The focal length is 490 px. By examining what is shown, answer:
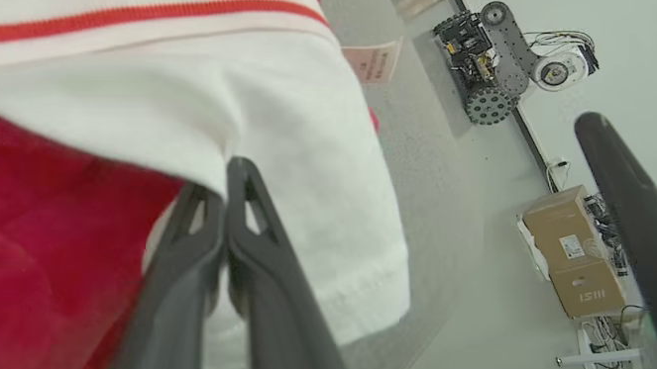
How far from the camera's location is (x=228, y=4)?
115 mm

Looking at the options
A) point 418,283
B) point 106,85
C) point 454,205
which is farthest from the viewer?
point 454,205

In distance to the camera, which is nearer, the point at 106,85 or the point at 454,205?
the point at 106,85

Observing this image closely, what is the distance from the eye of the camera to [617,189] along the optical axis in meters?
0.19

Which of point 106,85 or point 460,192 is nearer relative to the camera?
point 106,85

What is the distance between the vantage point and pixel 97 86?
3.58 inches

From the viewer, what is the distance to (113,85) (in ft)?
0.30

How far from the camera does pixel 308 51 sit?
0.416 ft

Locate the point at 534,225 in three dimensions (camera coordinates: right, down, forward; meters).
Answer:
(0.943, 0.183, 2.583)

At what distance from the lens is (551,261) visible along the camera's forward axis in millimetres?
2565

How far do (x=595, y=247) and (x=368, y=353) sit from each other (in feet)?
8.31

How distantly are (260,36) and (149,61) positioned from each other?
32mm

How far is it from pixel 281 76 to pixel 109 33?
4.2 centimetres

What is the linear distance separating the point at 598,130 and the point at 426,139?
244 millimetres

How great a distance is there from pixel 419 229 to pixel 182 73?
274mm

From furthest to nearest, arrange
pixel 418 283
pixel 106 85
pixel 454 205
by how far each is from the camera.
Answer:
pixel 454 205, pixel 418 283, pixel 106 85

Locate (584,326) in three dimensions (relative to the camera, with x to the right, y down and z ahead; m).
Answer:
(1.164, 0.659, 2.630)

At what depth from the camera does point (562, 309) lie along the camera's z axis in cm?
255.7

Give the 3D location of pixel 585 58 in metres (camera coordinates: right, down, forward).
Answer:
(1.146, -0.582, 2.481)

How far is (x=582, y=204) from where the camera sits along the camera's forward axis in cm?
264.7

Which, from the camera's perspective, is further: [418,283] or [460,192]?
[460,192]

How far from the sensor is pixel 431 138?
454 mm

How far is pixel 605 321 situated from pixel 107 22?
2.92m
